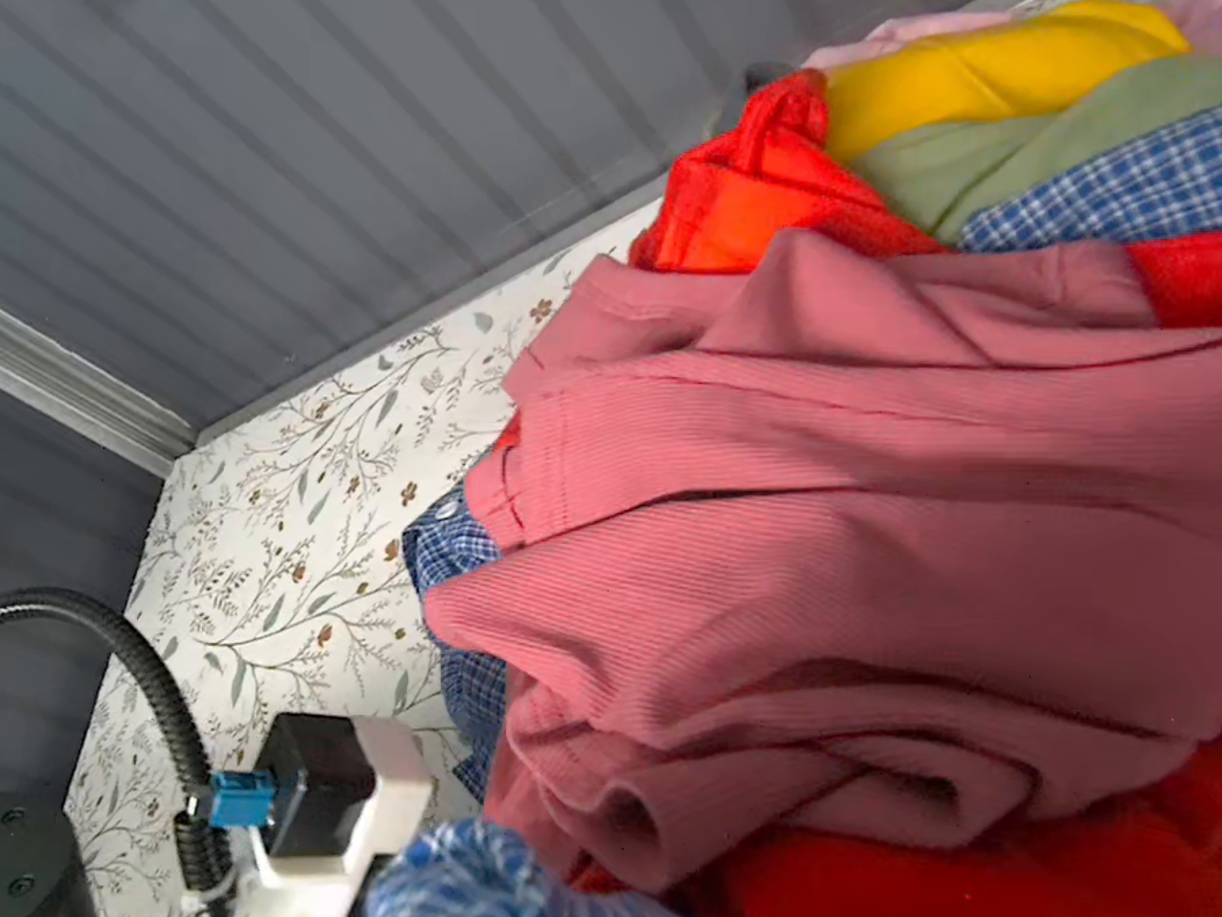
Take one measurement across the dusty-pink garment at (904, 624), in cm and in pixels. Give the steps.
Real span ≈ 14.9 cm
Edge pixels: (850, 253), (937, 845)
Span in pixels = sqrt((937 - 850)^2 + (845 - 253)^2) = 598 px
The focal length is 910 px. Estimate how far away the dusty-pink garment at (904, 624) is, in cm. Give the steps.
Depth = focal length * real span / span in pixels = 910 * 14.9 / 598 = 22.7 cm
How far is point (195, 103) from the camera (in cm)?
61.6
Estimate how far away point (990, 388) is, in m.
0.22
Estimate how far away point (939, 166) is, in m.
0.29
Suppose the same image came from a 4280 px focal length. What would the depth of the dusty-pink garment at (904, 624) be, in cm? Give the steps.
Depth = focal length * real span / span in pixels = 4280 * 14.9 / 598 = 106.6 cm
